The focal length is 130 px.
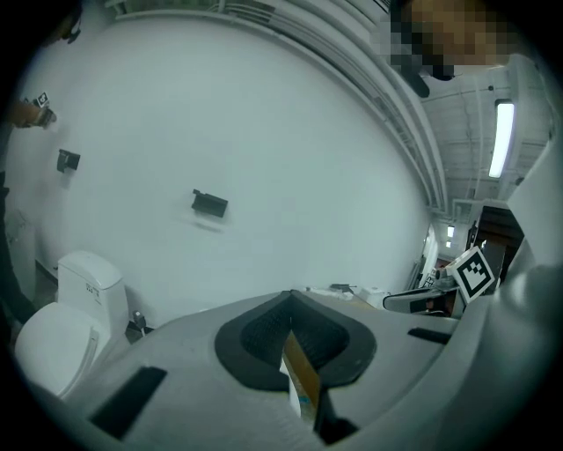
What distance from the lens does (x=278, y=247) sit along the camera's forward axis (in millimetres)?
841

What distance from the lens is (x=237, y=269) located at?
754mm

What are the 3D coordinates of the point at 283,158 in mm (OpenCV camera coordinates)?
(-11, -406, 753)

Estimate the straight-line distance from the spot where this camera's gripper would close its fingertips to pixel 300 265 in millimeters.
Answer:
859

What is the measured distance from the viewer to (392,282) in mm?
1794

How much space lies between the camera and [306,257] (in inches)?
37.05

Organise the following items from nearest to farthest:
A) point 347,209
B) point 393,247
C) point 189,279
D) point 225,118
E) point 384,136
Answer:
point 225,118, point 189,279, point 347,209, point 384,136, point 393,247

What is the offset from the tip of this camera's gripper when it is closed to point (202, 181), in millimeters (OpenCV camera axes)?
(-438, -287, 496)

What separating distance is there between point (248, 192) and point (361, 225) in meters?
1.026

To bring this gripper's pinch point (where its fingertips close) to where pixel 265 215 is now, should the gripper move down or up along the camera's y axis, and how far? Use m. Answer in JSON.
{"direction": "up", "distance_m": 0.116}

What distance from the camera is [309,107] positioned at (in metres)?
0.750

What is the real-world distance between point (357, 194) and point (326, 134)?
55.1cm

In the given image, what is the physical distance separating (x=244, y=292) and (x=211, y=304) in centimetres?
23.2

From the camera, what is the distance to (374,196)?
1.156m

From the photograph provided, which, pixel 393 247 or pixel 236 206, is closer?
pixel 236 206

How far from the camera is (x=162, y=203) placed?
0.537m

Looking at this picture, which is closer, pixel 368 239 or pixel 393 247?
pixel 368 239

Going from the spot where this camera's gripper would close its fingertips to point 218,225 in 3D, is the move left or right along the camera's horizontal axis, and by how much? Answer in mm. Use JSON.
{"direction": "left", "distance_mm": 372}

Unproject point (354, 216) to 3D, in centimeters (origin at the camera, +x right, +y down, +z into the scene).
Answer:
(59.0, -8.5, 107.1)

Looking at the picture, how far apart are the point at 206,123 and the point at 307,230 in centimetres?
89.1

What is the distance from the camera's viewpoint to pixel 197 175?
59.0cm

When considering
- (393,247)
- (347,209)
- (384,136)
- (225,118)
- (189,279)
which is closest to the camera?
(225,118)

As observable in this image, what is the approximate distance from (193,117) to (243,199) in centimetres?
54.7

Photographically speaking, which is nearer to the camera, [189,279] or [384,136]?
[189,279]

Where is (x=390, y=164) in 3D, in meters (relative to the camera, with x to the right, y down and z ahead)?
(1.217, -0.721, 1.231)

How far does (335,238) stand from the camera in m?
1.023

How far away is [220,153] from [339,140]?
0.868 metres
